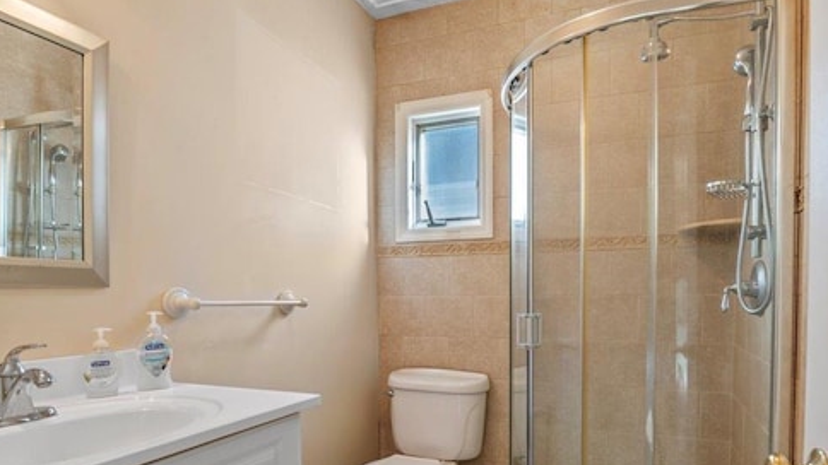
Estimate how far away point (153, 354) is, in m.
1.271
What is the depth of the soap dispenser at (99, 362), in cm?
116.6
